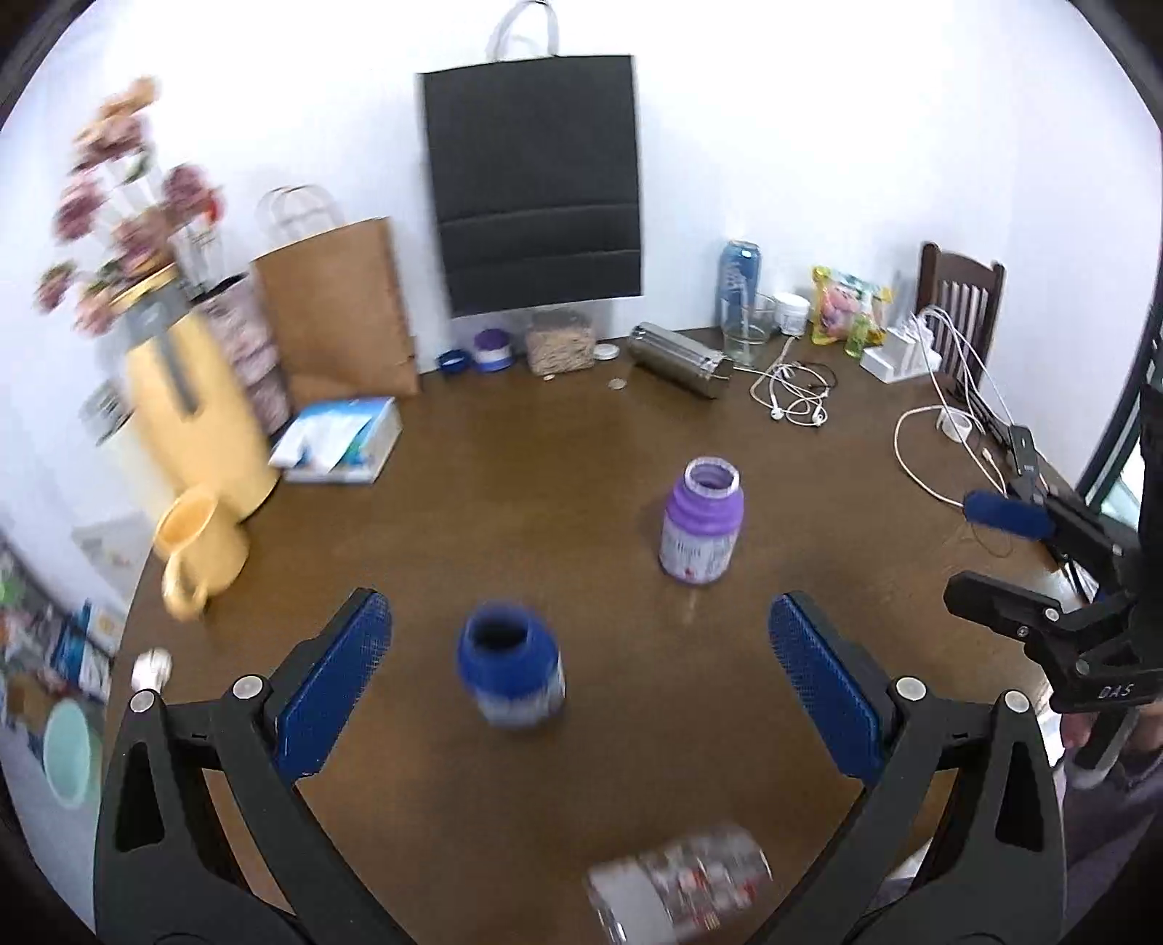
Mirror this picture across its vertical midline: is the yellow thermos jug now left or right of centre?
right

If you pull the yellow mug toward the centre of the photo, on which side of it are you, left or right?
right

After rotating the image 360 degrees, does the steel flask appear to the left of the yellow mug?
no

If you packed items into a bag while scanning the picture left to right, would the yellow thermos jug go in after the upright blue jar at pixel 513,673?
no

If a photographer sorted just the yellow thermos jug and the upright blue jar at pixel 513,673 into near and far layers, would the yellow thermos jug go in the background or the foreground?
the background

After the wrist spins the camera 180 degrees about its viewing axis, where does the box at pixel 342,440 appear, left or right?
right

